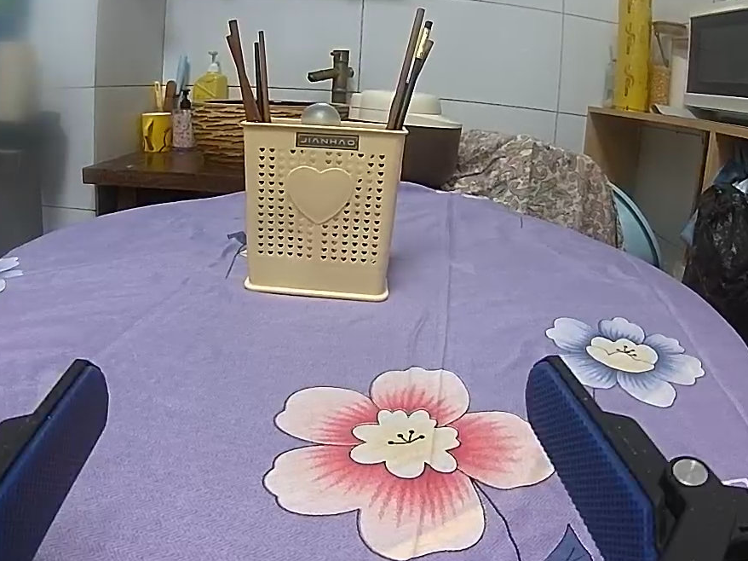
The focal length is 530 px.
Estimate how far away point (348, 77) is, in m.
1.40
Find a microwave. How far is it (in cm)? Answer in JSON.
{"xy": [743, 41], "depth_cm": 74.4}
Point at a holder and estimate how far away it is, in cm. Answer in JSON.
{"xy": [317, 187], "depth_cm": 44.8}
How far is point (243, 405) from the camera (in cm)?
30.5
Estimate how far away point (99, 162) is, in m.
1.20
